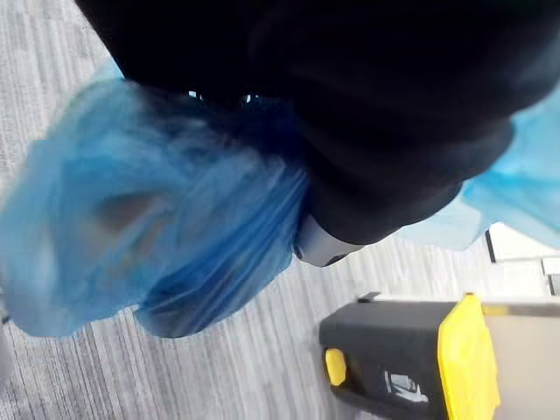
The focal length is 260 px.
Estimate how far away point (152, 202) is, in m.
0.08
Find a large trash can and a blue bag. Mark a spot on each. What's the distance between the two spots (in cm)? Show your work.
Large trash can: pixel (401, 359), depth ≈ 72.7 cm
Blue bag: pixel (156, 200), depth ≈ 7.9 cm
Gap in the image plane ≈ 52.7 cm
Depth gap = 72.7 - 7.9 = 64.8 cm
Straight-line distance = √(gap in the image plane² + depth gap²) = √(52.7² + 64.8²) = 83.5 cm
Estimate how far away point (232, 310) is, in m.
0.10
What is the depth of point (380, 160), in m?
0.07
